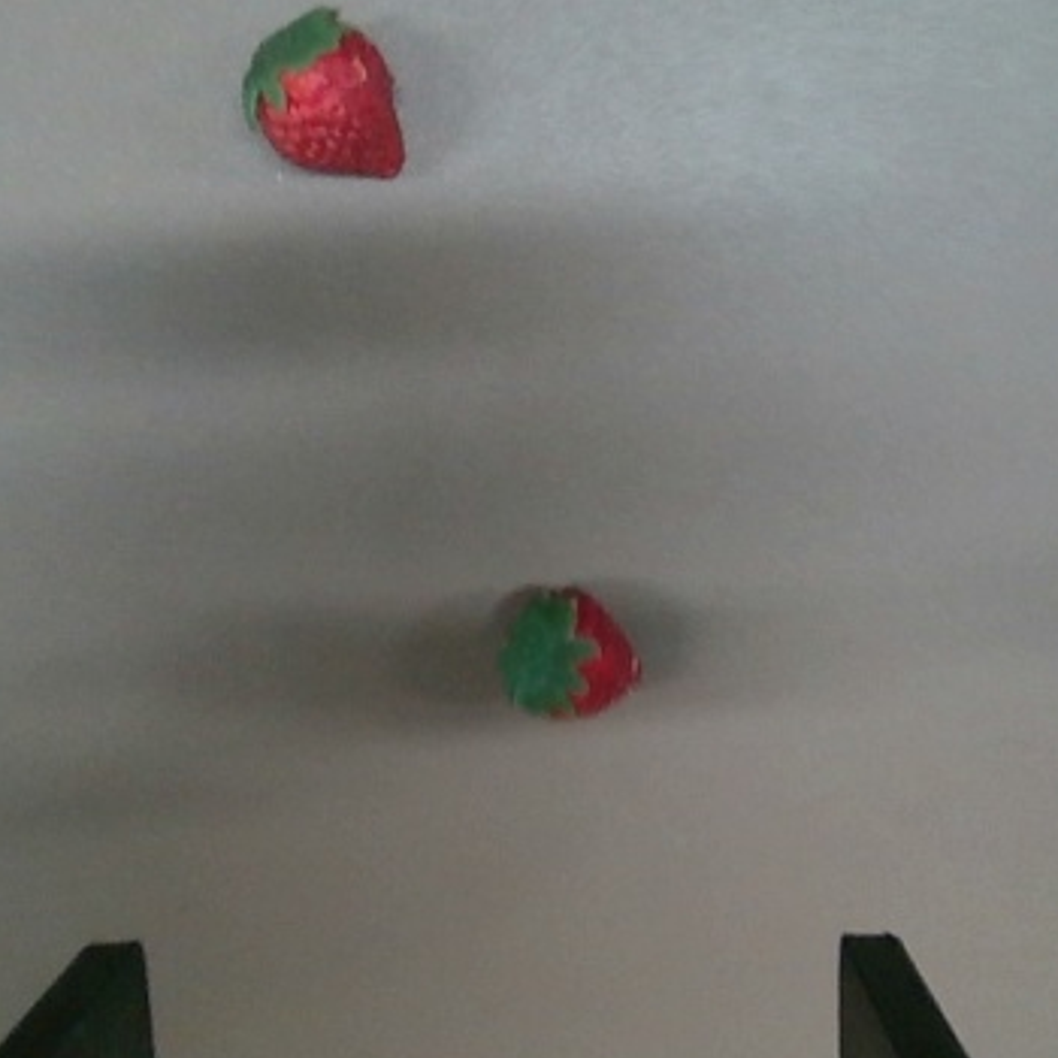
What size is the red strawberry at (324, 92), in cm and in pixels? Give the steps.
Actual span ≈ 3.2 cm
Opposite edges: (324, 10), (324, 170)
Apparent span = 170 - 10 = 160 px
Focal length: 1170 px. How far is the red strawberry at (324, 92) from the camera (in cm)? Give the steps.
Distance from the camera = focal length * actual span / apparent span = 1170 * 3.2 / 160 = 23.4 cm
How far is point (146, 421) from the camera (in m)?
0.284
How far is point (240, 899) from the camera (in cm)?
32.3
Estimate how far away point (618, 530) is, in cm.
29.2
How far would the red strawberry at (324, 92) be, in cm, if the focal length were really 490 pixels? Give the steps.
Distance from the camera = focal length * actual span / apparent span = 490 * 3.2 / 160 = 9.8 cm
